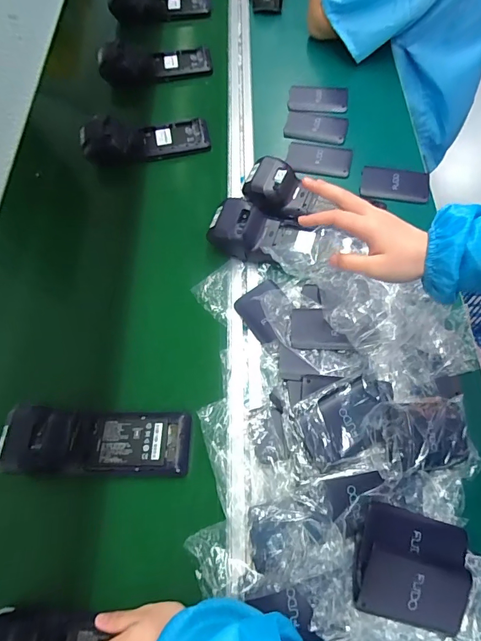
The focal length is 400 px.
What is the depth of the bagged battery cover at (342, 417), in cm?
46.9
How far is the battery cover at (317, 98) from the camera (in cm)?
79.4
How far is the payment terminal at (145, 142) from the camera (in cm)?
74.2
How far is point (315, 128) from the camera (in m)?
0.76
